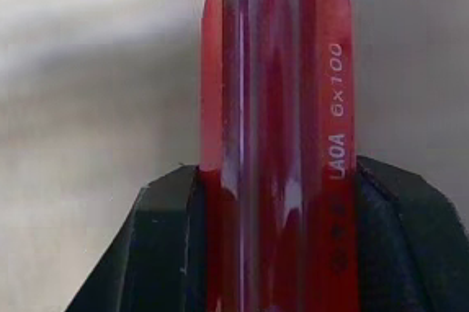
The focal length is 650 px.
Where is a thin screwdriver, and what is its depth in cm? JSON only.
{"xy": [280, 222], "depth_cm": 8.8}
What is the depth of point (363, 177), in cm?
9.1
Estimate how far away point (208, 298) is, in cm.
9.2
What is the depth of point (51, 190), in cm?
11.4
